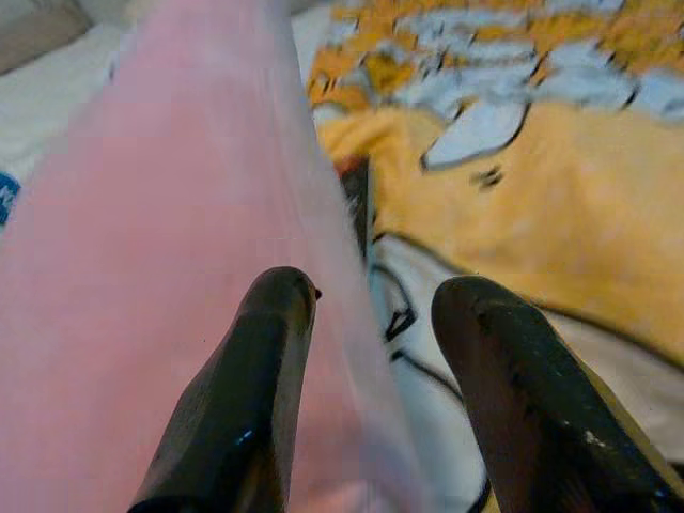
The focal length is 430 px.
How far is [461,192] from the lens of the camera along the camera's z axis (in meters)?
0.340

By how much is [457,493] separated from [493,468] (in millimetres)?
177

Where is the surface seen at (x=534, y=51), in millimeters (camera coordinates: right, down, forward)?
(292, -303, 652)

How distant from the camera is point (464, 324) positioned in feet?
0.281

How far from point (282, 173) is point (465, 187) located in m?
0.198

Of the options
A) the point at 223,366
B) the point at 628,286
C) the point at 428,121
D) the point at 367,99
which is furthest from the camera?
the point at 367,99

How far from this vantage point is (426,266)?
12.41 inches

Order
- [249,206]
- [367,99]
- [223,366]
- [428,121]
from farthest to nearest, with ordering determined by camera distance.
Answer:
1. [367,99]
2. [428,121]
3. [249,206]
4. [223,366]

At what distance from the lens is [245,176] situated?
7.16 inches

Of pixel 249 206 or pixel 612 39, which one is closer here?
pixel 249 206

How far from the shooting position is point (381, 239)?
1.115 ft

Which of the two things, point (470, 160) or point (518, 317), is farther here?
point (470, 160)

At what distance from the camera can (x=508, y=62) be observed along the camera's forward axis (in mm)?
634

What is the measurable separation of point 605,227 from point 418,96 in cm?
37.5

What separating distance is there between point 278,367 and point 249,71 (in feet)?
0.643

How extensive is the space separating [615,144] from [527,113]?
95 mm

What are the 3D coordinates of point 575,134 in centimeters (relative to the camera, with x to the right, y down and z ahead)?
(16.4, -8.3, 30.3)

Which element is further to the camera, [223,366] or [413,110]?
[413,110]

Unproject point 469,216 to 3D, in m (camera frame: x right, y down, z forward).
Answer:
(0.096, -0.027, 0.325)

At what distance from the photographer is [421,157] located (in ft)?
1.262

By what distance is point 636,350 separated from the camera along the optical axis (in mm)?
215

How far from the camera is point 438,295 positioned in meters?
0.101

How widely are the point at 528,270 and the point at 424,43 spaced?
60.1 cm
